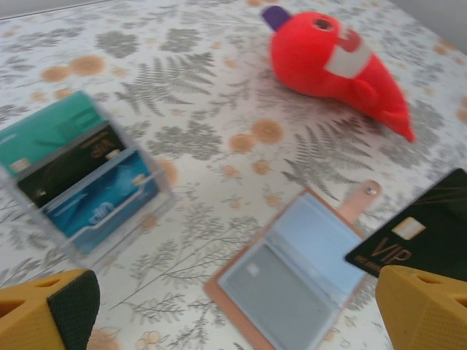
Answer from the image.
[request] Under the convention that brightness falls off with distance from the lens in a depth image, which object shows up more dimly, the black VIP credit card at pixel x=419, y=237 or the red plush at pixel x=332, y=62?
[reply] the red plush
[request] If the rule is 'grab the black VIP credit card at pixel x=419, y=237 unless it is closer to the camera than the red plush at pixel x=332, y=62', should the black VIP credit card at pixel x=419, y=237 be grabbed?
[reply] no
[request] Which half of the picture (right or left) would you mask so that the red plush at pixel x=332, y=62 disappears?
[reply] right
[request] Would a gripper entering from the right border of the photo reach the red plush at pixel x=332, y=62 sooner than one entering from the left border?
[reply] yes
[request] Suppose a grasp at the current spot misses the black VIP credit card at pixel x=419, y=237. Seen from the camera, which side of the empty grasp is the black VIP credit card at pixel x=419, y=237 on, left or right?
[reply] right
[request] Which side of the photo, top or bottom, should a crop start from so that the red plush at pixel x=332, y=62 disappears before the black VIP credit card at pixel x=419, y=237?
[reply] top
